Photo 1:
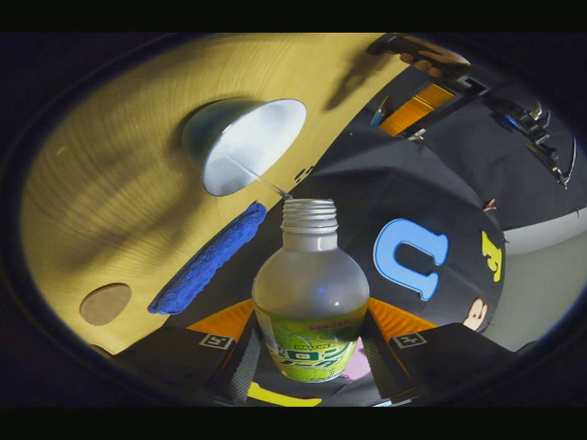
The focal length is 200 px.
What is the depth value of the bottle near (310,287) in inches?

3.1 in

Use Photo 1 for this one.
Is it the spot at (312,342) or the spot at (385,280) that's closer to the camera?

the spot at (312,342)

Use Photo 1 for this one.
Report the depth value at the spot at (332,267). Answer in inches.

3.4 in

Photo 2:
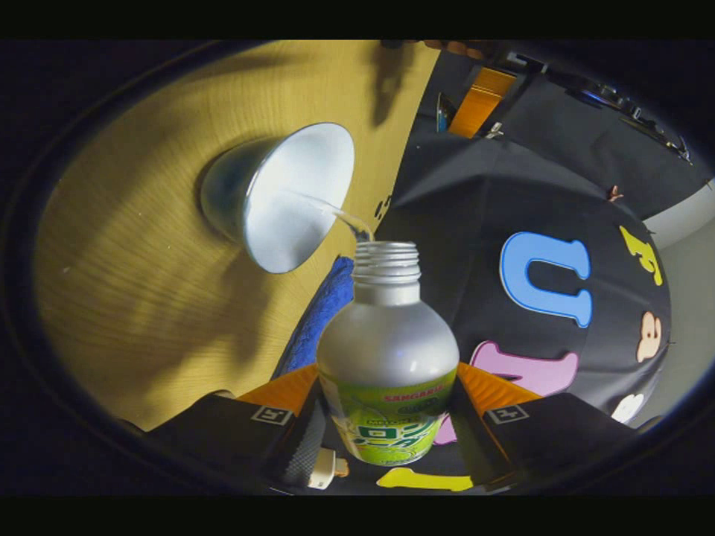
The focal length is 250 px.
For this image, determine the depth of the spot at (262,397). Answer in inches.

3.5 in

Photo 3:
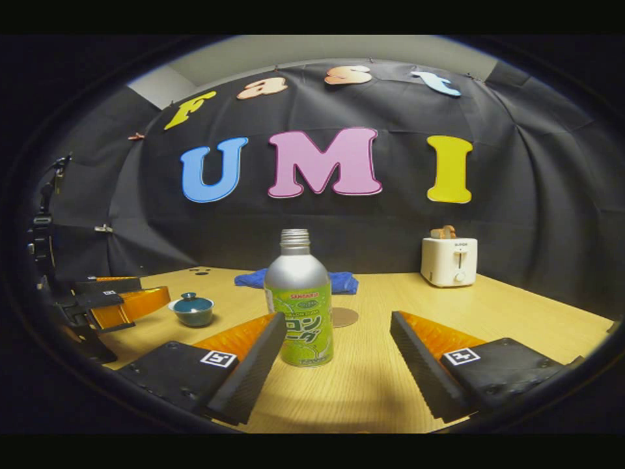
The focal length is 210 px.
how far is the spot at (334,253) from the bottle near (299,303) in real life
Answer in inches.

20.1 in

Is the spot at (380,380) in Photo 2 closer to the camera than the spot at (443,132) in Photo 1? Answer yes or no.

yes

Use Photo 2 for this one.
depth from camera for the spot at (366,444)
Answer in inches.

3.7 in

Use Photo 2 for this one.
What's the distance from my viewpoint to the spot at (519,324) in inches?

17.4 in

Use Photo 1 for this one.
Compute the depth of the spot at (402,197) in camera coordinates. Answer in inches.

21.7 in

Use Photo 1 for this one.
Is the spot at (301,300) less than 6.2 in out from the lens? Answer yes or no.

yes

